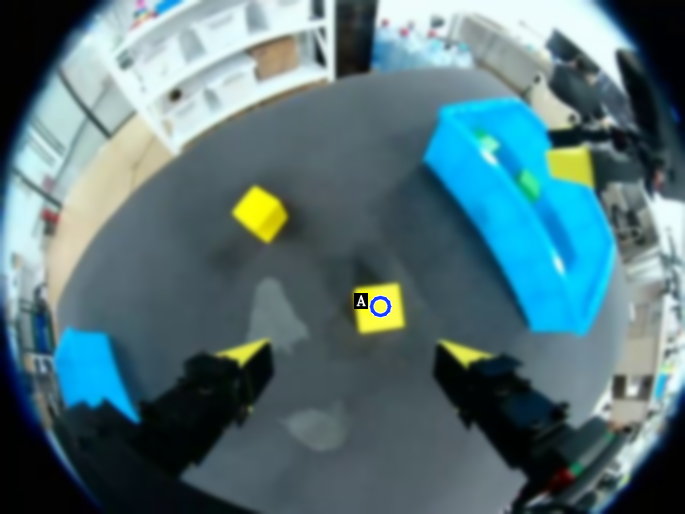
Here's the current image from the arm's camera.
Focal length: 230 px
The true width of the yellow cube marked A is 3.1 cm.
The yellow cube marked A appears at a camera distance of 14.8 cm.
